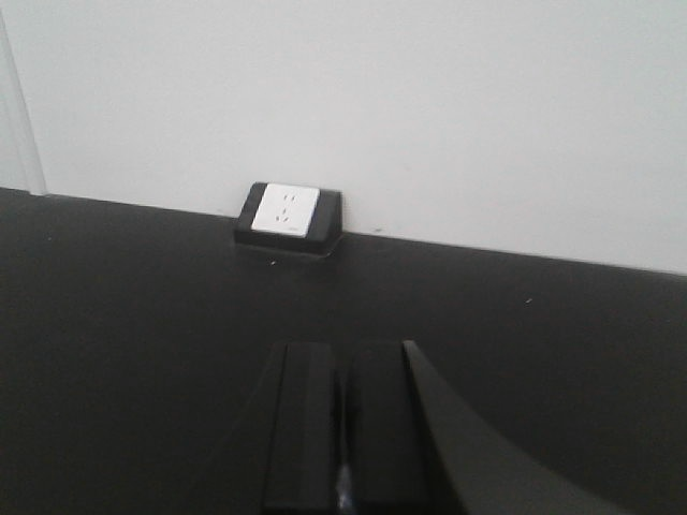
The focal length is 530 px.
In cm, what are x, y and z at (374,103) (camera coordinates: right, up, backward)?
(4.2, 18.7, -72.1)

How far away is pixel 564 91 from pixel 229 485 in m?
0.680

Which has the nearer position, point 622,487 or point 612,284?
point 622,487

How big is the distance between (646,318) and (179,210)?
2.261 ft

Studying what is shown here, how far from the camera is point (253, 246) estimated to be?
0.768 metres

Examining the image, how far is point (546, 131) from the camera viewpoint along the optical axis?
678 millimetres

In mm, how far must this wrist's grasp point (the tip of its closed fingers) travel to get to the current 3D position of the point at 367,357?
16

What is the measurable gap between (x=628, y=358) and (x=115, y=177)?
78.7 centimetres

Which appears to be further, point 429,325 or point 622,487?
point 429,325

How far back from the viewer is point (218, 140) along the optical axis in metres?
0.808

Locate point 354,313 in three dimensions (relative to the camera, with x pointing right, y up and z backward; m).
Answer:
(0.014, -0.086, -0.618)

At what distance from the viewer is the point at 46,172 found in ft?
3.015

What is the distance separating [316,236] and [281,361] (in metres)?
0.637

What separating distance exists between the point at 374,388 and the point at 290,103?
700 mm

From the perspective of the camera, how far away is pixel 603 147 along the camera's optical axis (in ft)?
2.190

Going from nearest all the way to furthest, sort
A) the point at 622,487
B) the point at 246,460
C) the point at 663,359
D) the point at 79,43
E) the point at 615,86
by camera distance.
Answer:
the point at 246,460 → the point at 622,487 → the point at 663,359 → the point at 615,86 → the point at 79,43

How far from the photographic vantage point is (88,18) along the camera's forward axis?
0.777 m

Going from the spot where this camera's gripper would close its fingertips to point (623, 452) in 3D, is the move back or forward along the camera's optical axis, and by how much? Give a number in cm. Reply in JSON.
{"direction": "forward", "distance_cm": 32.2}

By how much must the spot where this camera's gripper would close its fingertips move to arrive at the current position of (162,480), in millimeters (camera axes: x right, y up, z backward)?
(-140, -156, -293)

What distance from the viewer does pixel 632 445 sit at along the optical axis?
44.9 centimetres

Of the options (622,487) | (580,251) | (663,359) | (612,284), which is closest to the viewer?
(622,487)

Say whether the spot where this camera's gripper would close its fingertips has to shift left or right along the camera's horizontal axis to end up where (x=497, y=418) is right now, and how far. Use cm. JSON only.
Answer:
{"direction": "right", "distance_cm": 13.7}

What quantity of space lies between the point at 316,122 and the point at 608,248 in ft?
1.430

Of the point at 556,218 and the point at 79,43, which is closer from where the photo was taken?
the point at 556,218

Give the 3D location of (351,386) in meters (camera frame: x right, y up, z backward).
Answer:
(0.002, -0.029, -0.106)

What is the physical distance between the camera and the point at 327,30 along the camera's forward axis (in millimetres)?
696

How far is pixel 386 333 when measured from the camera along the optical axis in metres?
0.586
